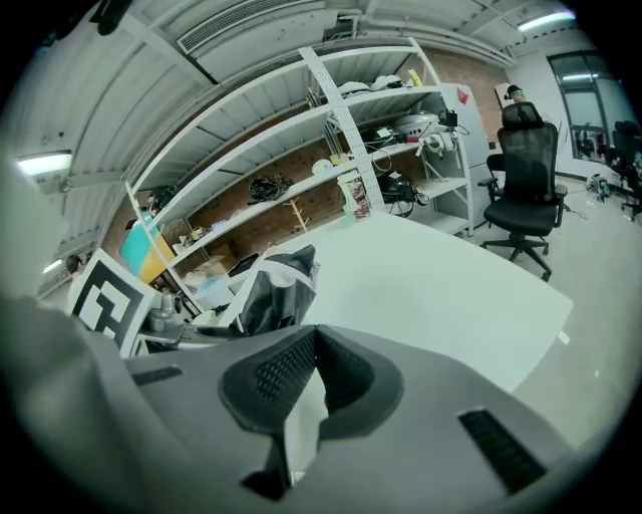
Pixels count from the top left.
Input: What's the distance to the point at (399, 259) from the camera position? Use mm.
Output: roughly 281 mm
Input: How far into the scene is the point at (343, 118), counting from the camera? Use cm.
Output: roughly 79.5 cm
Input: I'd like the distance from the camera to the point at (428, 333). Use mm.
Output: roughly 141 mm
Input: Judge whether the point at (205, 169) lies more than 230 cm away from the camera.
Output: nope
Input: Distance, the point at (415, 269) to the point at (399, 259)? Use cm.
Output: roughly 4.6 cm
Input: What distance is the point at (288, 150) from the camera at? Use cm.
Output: roughly 134.2 cm
